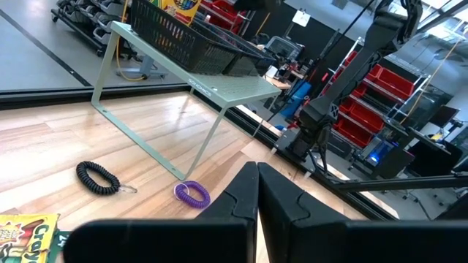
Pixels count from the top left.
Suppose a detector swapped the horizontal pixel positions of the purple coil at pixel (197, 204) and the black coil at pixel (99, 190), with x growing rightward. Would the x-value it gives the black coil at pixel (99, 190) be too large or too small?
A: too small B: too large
B
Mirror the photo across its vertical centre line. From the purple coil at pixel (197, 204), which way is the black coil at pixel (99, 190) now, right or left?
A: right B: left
A
